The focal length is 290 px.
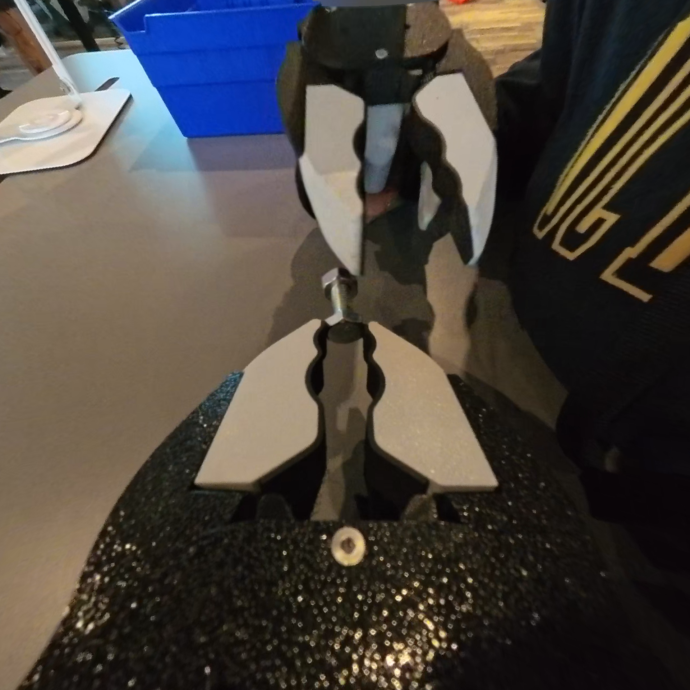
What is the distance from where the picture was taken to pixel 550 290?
137mm

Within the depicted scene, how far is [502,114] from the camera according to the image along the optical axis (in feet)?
0.728

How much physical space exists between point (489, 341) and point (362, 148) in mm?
133

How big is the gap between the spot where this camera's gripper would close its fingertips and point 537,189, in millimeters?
125

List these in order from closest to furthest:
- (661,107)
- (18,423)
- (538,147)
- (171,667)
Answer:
1. (171,667)
2. (661,107)
3. (18,423)
4. (538,147)

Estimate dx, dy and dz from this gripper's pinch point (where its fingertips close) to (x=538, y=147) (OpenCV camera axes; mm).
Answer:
(145, -140, 74)

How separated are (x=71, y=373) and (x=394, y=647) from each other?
0.795 feet

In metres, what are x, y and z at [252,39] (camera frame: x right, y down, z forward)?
(-0.086, -0.284, 0.269)

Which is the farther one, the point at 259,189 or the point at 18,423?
the point at 259,189

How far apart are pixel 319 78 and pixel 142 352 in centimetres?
19.2

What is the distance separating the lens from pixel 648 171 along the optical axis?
0.097 metres

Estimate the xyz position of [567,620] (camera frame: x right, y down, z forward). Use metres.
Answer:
(0.032, 0.040, 0.042)

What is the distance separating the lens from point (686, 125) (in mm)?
88

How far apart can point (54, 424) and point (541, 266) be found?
0.286m

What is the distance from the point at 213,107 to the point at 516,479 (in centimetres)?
43.6

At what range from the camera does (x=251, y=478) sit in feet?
0.210

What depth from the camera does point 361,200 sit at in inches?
4.72

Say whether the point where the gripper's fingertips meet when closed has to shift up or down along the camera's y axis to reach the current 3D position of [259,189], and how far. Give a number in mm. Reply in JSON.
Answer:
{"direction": "up", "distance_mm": 148}

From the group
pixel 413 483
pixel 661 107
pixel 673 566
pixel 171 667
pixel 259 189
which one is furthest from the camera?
pixel 259 189

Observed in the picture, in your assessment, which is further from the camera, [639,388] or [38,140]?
[38,140]

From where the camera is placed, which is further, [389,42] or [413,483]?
[389,42]

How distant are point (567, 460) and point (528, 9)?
476.9 centimetres

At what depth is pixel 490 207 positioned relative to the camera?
0.399 feet

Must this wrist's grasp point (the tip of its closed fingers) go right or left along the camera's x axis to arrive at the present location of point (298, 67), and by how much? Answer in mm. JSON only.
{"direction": "left", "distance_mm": 22}

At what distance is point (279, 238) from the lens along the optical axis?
251 millimetres

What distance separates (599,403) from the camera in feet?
0.375

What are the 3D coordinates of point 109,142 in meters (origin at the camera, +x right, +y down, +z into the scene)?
(-0.298, -0.256, 0.366)
